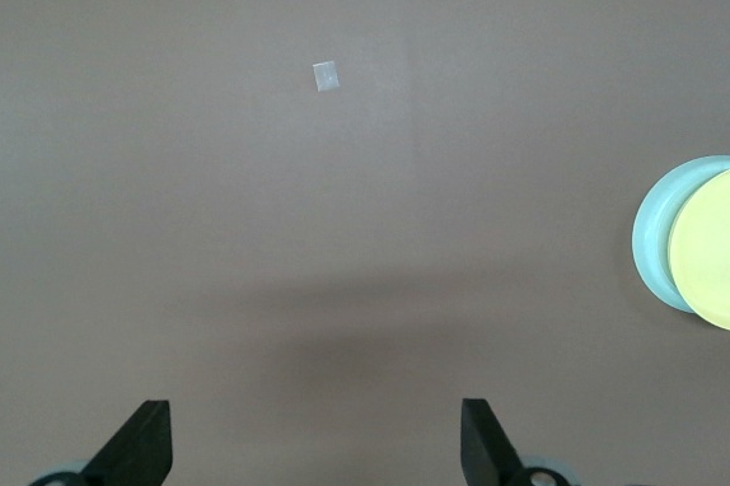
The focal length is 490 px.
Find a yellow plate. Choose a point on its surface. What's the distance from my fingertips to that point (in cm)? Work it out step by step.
Where the fingertips would meet: pixel (316, 410), depth: about 16.4 cm
Yellow plate: pixel (709, 243), depth: about 52.0 cm
Ahead = object depth - fingertip depth = 52.0 - 16.4 = 35.6 cm
Right of the fingertips: about 39.6 cm
Down from the fingertips: about -4.2 cm
Total distance = sqrt(ahead^2 + right^2 + down^2) = sqrt(35.6^2 + 39.6^2 + (-4.2)^2) = 53.4 cm
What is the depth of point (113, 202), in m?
0.575
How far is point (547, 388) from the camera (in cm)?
58.6
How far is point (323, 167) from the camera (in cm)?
56.1
